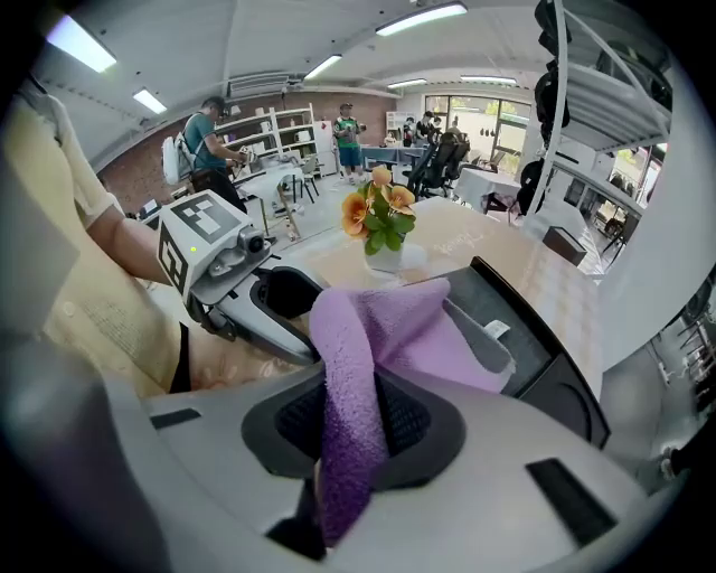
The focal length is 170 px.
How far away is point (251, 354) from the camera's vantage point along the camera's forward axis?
7.83 inches

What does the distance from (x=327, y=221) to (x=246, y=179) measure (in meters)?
2.53

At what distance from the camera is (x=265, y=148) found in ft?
9.72

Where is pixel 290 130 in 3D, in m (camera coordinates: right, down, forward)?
(-1.618, -3.546, 3.045)

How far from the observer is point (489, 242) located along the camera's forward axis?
354mm

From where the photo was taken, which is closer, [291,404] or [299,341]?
[291,404]

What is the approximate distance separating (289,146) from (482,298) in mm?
4766

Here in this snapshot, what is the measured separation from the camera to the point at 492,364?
11.2 cm

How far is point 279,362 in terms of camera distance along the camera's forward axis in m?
0.19

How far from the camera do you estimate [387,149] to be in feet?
7.16

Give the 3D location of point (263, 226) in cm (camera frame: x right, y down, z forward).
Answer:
(-127.8, -72.5, 203.7)

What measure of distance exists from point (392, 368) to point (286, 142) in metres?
4.84

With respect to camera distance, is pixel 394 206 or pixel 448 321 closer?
pixel 448 321

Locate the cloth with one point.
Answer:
(386, 325)

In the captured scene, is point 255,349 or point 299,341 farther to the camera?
point 255,349

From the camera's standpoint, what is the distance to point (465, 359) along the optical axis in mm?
119

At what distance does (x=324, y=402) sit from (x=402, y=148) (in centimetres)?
289.1

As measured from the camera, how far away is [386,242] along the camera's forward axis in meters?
0.22
